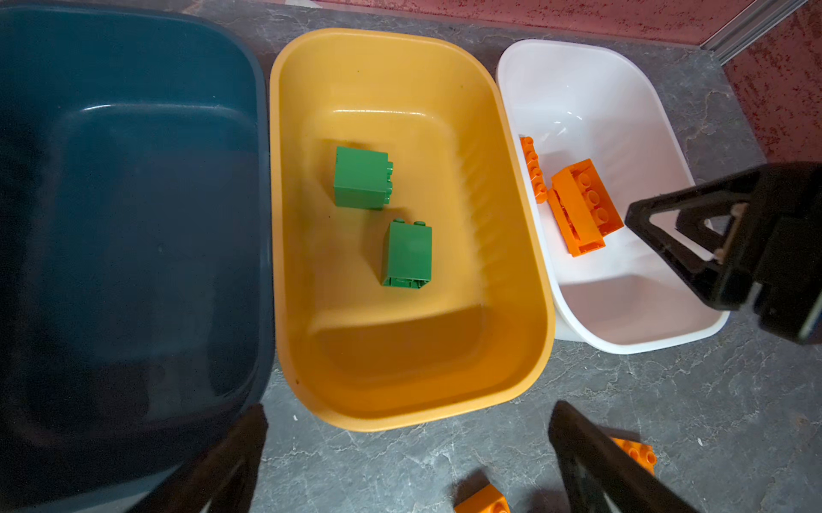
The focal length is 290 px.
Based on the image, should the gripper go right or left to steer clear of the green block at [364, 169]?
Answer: right
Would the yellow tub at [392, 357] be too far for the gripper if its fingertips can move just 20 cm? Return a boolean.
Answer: false
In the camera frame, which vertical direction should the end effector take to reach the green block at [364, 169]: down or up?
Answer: up
